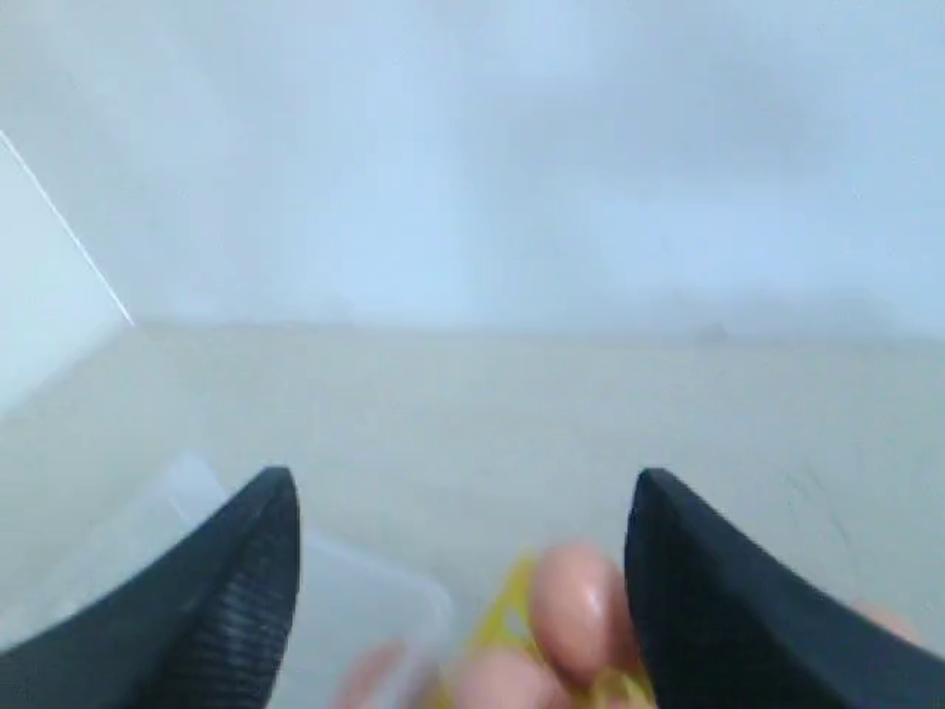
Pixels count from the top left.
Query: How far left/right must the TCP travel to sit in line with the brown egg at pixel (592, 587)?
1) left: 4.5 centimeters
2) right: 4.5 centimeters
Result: 2)
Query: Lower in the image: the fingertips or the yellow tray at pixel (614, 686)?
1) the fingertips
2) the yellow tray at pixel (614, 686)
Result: 2)
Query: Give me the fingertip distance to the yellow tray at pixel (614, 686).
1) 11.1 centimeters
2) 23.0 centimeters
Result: 1)
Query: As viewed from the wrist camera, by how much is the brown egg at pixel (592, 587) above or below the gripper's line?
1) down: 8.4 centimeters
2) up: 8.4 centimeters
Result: 1)
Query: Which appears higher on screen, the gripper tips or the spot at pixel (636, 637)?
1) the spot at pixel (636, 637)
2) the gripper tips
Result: 2)
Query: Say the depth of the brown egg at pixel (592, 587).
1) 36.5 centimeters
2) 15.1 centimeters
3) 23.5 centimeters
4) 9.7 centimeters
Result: 3)
